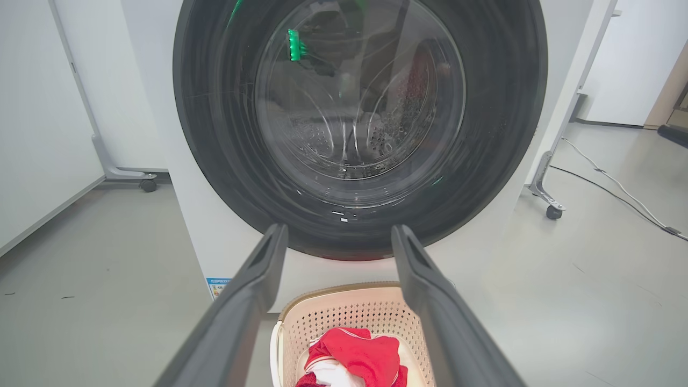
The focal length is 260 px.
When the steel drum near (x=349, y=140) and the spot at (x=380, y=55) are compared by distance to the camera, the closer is the spot at (x=380, y=55).
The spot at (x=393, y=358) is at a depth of 45.2 cm.
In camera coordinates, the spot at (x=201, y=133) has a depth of 33.6 cm.
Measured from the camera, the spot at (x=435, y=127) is 40.4 cm away.
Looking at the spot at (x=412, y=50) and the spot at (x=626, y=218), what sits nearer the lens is the spot at (x=412, y=50).
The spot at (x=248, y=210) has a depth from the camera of 40.3 cm.
